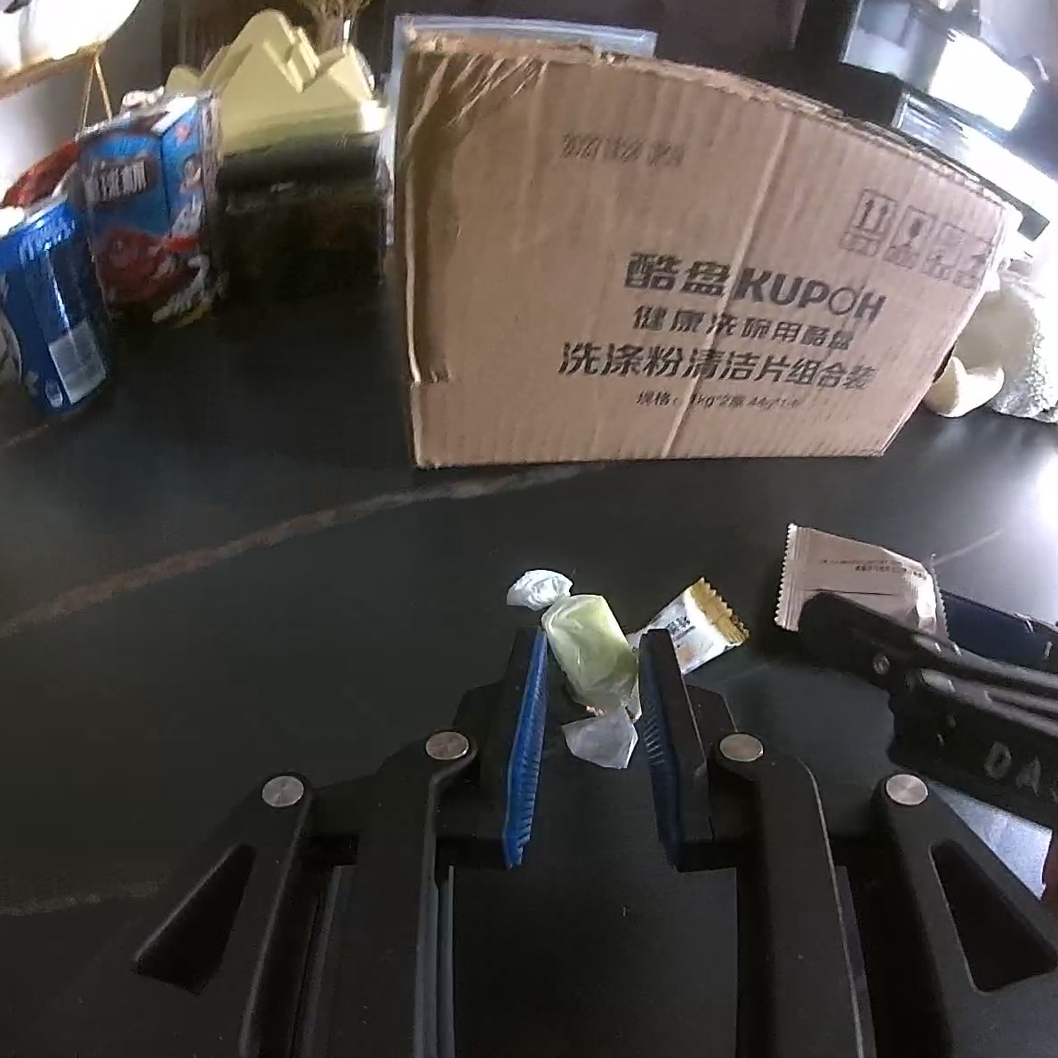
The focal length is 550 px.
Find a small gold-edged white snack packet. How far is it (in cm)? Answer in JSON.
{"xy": [697, 628], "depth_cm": 16.9}
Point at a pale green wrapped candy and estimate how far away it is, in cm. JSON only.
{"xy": [588, 650], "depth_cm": 12.2}
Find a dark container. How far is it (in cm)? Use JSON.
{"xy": [301, 223], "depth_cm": 25.0}
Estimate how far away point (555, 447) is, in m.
0.209
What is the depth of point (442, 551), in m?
0.184
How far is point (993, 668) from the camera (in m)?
0.099
